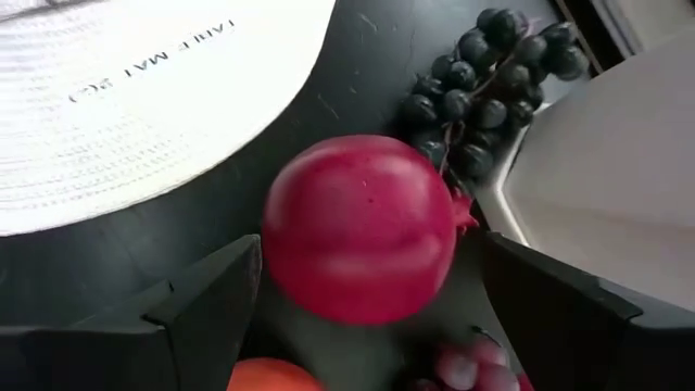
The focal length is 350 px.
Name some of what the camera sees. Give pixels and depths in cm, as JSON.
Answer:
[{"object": "dark red round fruit", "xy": [358, 227], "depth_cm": 10.8}]

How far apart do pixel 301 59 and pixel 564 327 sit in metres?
0.18

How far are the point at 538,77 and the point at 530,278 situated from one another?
0.16 meters

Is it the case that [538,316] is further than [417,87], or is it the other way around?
[417,87]

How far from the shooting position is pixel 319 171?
11.5 centimetres

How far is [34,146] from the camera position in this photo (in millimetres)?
157

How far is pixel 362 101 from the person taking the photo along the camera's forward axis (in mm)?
212

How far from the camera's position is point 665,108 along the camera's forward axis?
0.13 meters

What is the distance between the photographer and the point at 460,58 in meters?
0.21

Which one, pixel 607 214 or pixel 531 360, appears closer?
pixel 531 360

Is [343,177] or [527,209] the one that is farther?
[527,209]

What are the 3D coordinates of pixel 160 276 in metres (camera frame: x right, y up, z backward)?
(-0.087, -0.039, -0.165)

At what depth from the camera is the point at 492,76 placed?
20.3 centimetres

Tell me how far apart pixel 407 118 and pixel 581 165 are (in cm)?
9.0

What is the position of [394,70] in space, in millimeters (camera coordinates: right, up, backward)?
(31, 77, -223)

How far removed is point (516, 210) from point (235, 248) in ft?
0.53

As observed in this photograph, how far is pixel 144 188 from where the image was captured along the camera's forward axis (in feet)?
0.55

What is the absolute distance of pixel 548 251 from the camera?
182 millimetres
